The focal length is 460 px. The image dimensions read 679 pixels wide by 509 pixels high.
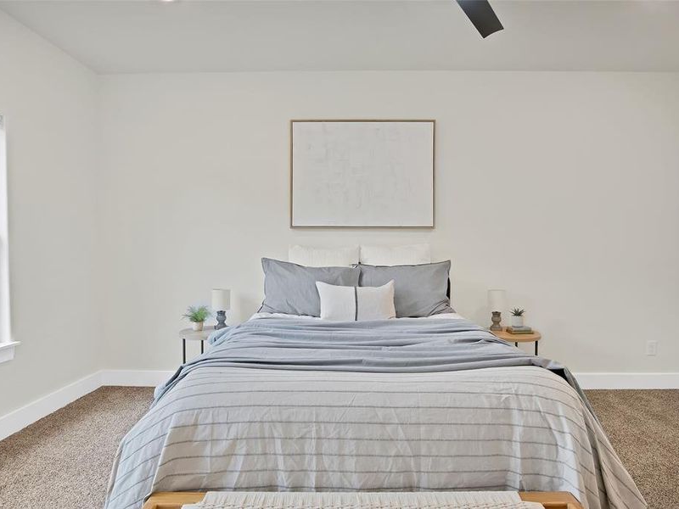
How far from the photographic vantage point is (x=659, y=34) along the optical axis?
3.09 meters

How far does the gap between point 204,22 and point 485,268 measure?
2.82m

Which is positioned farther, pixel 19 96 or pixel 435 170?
pixel 435 170

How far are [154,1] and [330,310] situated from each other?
2168 millimetres

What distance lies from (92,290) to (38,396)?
0.97 meters

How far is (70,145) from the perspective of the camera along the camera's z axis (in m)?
3.62

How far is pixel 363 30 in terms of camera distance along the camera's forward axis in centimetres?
311

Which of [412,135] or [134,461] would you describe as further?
[412,135]

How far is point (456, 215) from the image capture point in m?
3.86

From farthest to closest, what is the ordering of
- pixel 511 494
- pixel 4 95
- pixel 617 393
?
pixel 617 393
pixel 4 95
pixel 511 494

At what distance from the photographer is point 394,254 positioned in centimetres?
362

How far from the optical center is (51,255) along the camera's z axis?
3407mm

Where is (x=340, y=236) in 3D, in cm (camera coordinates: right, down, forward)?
(1, -16, 390)

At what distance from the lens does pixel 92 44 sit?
337 centimetres

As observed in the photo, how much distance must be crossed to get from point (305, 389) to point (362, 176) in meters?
2.48

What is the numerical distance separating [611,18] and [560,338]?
2436 mm

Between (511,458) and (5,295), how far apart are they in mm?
3127

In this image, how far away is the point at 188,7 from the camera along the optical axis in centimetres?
283

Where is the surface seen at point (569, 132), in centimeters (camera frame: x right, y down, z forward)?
(195, -104, 383)

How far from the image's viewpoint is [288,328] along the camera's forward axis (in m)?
2.48

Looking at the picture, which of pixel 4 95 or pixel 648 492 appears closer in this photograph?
pixel 648 492

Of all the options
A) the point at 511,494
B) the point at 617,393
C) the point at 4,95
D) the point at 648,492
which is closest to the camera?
the point at 511,494

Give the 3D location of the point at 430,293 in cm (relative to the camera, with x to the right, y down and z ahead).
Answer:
(65, 28, 321)
